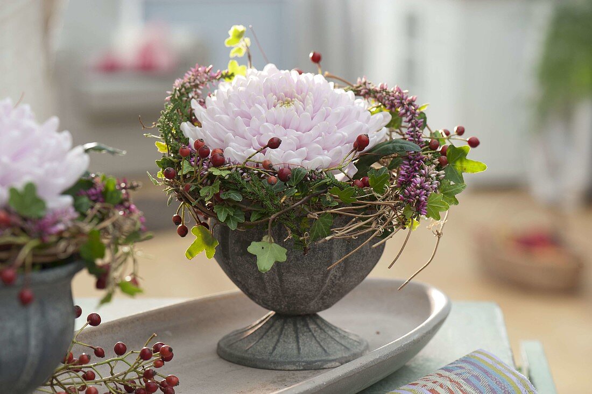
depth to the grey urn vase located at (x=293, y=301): 69.6 centimeters
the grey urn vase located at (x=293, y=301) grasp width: 10.9 centimeters
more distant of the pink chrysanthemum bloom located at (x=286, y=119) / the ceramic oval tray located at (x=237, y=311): the ceramic oval tray
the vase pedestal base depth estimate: 71.2 centimeters
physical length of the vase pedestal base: 10.0 centimeters
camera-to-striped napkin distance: 67.3 centimeters
